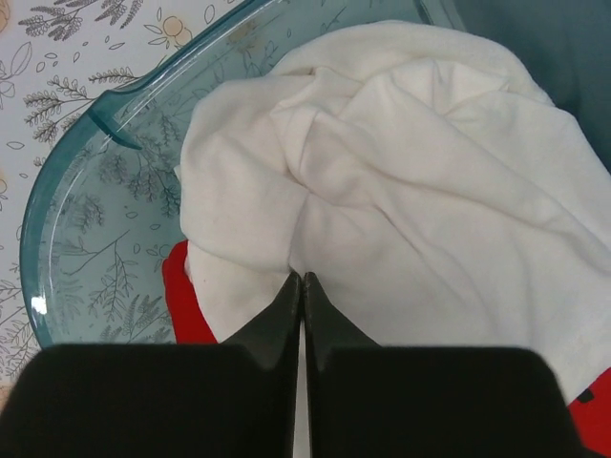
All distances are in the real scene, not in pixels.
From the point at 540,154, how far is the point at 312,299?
4.73 inches

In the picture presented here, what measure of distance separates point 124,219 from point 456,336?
0.189 metres

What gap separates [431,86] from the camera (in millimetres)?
150

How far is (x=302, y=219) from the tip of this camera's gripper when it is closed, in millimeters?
25

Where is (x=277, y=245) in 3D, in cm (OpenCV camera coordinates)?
(-1.1, 0.5, 14.9)

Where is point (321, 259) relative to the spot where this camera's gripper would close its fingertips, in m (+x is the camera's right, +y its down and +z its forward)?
(0.008, -0.009, 0.005)

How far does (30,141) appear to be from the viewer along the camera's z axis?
21.5cm

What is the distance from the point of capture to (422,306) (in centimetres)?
15.5

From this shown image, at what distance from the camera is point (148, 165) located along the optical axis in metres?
0.215

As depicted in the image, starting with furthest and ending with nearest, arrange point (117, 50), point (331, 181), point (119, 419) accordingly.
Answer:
point (117, 50) > point (331, 181) > point (119, 419)

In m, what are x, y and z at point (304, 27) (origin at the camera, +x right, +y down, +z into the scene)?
(-0.001, -0.111, 0.201)

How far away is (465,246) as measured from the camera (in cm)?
15.9

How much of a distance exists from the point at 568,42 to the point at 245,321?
6.58 inches

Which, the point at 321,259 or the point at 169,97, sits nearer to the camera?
the point at 321,259

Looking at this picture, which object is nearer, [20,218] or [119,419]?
[119,419]

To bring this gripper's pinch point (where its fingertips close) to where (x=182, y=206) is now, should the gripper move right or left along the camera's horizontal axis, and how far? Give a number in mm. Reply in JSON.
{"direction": "left", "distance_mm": 48}

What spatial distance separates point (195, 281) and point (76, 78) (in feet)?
0.475

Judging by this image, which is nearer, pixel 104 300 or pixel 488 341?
pixel 488 341

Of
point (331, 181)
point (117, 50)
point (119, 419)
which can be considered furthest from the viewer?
point (117, 50)

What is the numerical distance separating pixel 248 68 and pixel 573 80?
153 millimetres

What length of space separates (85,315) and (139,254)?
0.054m

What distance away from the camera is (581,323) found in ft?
0.561

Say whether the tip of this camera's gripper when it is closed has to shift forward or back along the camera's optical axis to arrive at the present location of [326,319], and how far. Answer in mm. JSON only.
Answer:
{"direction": "back", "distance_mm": 53}

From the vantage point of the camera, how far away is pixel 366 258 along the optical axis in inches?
6.09

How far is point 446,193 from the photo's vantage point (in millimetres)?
157

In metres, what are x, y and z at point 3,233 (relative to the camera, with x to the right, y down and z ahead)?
(-0.183, 0.000, 0.224)

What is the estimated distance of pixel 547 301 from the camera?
0.167 meters
